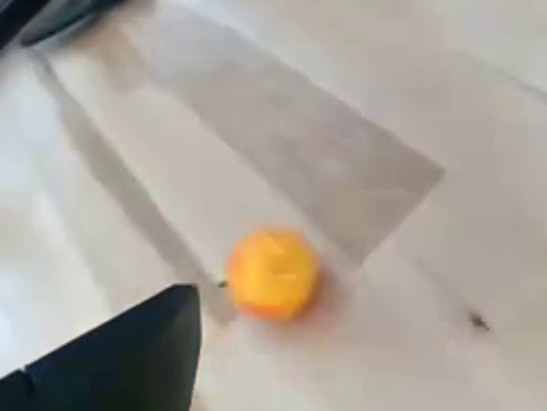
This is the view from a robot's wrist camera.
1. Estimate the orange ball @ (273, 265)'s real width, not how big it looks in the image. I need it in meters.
0.030m
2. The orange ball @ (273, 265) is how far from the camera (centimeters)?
23.3cm
